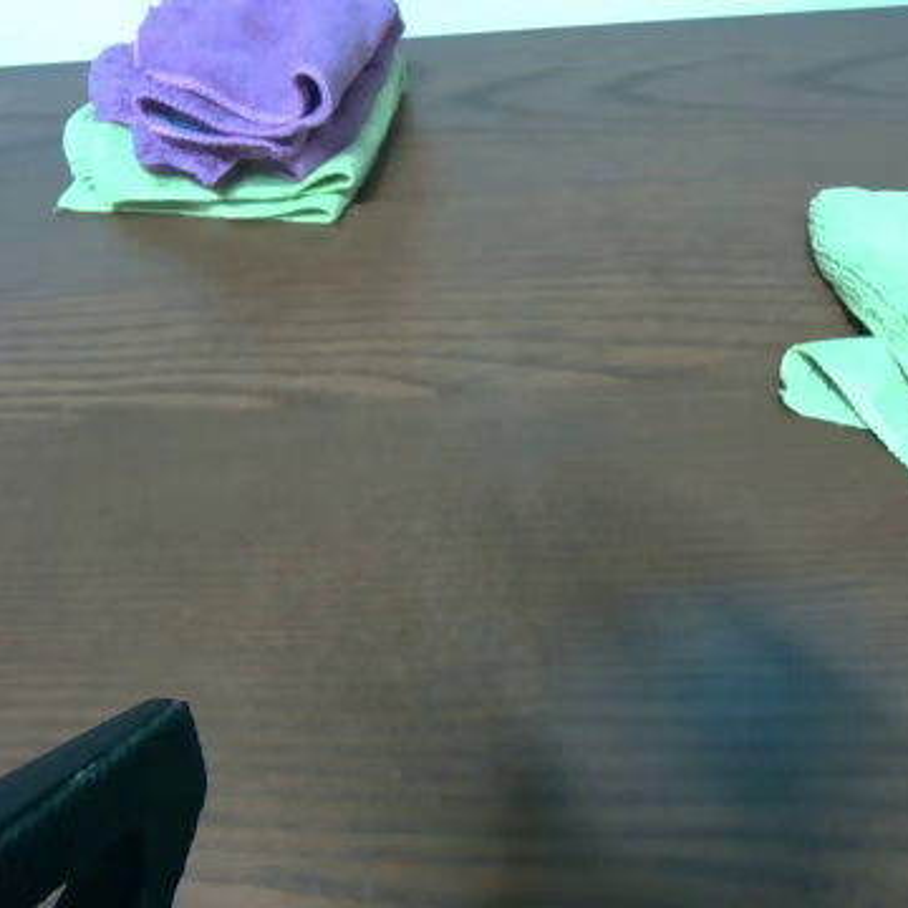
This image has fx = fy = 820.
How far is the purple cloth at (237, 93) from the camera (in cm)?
38.8
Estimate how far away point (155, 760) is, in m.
0.086
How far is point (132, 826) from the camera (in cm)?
8.2
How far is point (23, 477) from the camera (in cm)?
29.6
